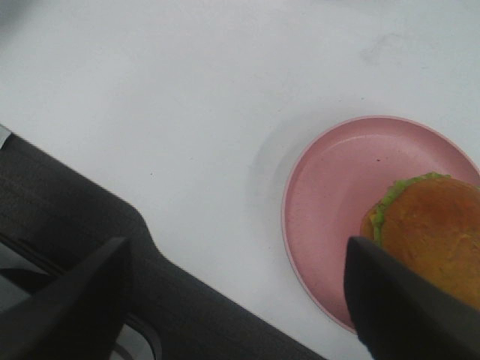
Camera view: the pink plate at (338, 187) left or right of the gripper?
Right
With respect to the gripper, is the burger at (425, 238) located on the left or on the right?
Right
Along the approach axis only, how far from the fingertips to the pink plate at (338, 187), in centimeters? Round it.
About 24 centimeters
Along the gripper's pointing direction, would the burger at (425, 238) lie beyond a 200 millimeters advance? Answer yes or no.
No
